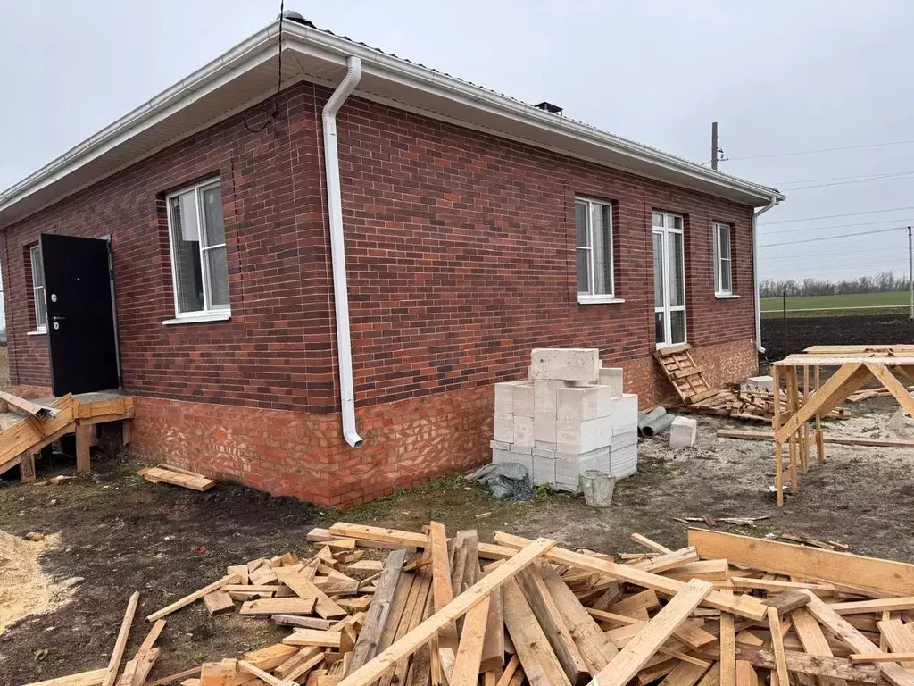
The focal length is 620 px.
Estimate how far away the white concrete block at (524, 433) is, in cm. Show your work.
Opposite edges: (523, 416), (523, 446)
Physical span ≈ 31.1 cm
Span in pixels = 446 − 416 = 30 px
Distance = focal length × physical span ÷ span in pixels = 620 × 31.1 ÷ 30 = 642.7 cm
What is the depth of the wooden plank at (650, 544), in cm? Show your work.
Opposite edges: (631, 534), (669, 553)
Physical span ≈ 29.5 cm
Span in pixels = √((669 − 631)² + (553 − 534)²) = 42 px
Distance = focal length × physical span ÷ span in pixels = 620 × 29.5 ÷ 42 = 435.5 cm
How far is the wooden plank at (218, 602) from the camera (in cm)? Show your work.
Opposite edges: (205, 606), (231, 598)
Physical span ≈ 17.6 cm
Span in pixels = √((231 − 205)² + (606 − 598)²) = 27 px
Distance = focal length × physical span ÷ span in pixels = 620 × 17.6 ÷ 27 = 404.1 cm
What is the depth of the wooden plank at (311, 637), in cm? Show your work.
Opposite edges: (283, 638), (340, 641)
Physical span ≈ 30.1 cm
Span in pixels = √((340 − 283)² + (641 − 638)²) = 57 px
Distance = focal length × physical span ÷ span in pixels = 620 × 30.1 ÷ 57 = 327.4 cm
